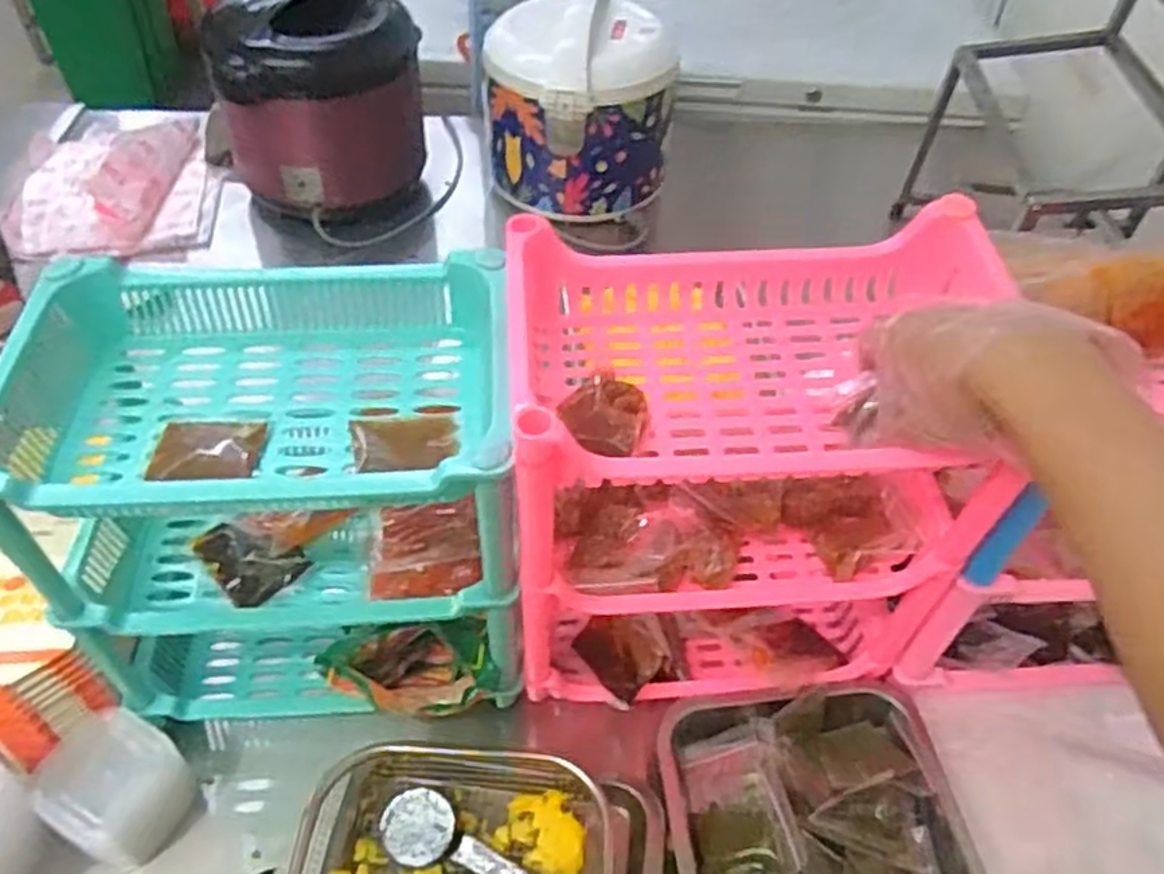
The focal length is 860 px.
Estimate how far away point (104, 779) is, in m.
0.593
